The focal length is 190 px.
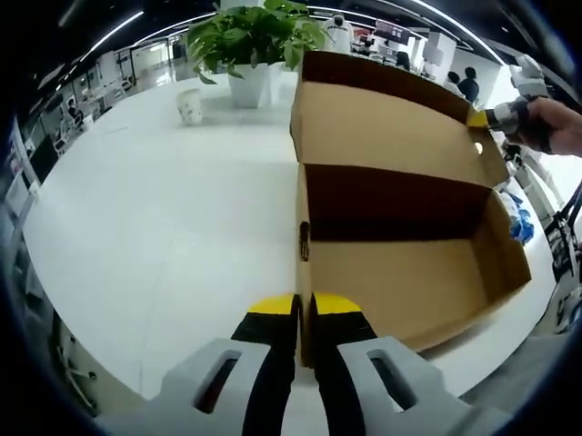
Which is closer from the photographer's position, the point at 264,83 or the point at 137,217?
the point at 137,217

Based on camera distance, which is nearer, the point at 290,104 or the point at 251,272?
the point at 251,272

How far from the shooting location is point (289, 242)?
0.707ft

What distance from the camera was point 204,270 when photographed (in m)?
0.184

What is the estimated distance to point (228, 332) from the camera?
14.7 cm

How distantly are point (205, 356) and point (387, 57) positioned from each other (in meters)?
3.590

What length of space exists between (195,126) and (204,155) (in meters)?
0.146

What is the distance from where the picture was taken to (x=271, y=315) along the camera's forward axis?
0.272ft

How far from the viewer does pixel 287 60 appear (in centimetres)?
29.0

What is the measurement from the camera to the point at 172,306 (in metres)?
0.152

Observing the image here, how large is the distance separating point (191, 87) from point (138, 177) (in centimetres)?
67.0

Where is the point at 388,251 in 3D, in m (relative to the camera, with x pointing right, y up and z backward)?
(0.106, -0.049, -0.208)

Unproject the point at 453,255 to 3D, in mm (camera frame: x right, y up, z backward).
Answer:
(222, -65, -206)

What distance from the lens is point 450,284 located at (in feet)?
0.589

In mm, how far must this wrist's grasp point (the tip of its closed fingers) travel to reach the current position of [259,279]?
75

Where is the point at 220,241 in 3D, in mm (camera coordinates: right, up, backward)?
(-91, -36, -209)

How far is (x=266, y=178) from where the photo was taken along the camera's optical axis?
0.279 m

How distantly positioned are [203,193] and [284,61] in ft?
1.221

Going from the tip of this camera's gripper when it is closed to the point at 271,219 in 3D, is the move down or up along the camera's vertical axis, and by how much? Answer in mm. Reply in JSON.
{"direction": "up", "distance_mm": 39}

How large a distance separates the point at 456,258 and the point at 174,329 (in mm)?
364

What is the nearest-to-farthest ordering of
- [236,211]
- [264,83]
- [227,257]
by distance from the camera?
[227,257]
[236,211]
[264,83]

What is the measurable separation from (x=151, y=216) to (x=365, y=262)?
292 millimetres

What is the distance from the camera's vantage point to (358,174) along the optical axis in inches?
6.65

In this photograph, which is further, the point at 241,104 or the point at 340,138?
the point at 241,104

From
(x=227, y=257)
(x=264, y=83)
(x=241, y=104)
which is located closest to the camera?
(x=227, y=257)

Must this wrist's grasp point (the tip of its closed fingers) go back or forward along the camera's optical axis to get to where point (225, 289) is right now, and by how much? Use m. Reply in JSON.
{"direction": "forward", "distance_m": 0.051}

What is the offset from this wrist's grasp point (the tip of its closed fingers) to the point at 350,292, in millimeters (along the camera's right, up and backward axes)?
(54, -33, -52)
